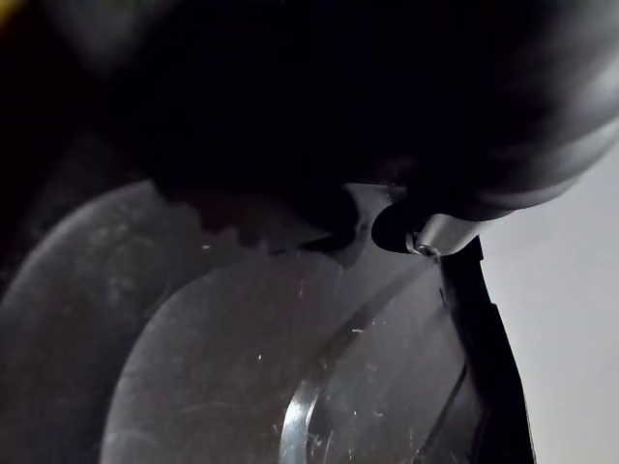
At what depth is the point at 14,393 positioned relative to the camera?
2.43 inches

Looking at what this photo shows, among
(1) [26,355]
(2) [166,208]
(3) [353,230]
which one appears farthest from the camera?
(3) [353,230]

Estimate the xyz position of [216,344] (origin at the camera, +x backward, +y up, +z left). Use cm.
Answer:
(-9.6, -3.4, 3.3)

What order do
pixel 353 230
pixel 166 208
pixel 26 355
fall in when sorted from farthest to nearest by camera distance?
pixel 353 230 > pixel 166 208 > pixel 26 355

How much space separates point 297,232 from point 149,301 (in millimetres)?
50

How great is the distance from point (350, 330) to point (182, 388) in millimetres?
74

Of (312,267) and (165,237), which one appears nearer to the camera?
(165,237)

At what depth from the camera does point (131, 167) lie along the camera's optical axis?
79mm

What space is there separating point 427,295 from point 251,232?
0.119 m

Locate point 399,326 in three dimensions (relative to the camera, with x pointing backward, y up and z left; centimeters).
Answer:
(-17.1, -4.9, -4.9)

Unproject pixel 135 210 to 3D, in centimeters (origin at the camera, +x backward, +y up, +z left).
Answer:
(-8.2, 0.9, 5.1)

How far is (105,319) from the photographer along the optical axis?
0.256 feet

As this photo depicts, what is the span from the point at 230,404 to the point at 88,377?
5.0 cm

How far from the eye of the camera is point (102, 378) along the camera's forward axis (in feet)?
0.250

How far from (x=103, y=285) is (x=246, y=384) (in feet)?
0.194

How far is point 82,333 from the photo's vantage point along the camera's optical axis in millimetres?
74

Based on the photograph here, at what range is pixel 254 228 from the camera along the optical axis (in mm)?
97

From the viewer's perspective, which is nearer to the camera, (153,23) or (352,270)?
(153,23)

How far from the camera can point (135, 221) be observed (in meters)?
0.083

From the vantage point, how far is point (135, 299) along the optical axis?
8.3cm

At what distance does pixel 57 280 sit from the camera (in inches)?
2.85

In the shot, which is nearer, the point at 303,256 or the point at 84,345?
the point at 84,345

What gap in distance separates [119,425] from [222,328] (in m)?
0.035
